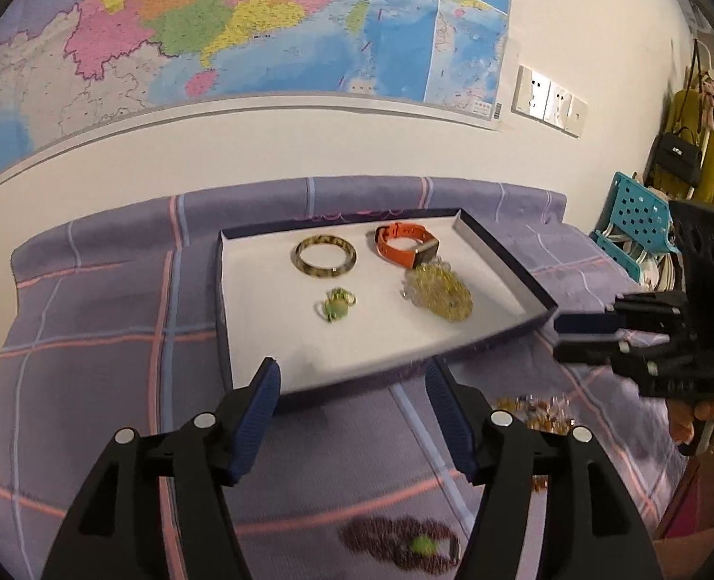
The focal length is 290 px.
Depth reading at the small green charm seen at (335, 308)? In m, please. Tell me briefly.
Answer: About 0.238 meters.
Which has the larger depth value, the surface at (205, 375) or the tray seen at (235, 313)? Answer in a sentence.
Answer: The tray seen at (235, 313) lies farther out.
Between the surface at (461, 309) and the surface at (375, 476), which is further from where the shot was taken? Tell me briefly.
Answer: Looks like the surface at (461, 309).
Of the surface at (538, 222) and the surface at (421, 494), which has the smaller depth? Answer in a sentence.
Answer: It looks like the surface at (421, 494) is nearer.
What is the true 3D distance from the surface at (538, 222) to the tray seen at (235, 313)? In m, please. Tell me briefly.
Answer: Best guess: 0.607 meters.
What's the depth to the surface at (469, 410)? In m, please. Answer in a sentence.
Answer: The depth is 0.080 meters.
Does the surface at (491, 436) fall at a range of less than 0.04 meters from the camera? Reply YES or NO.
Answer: NO
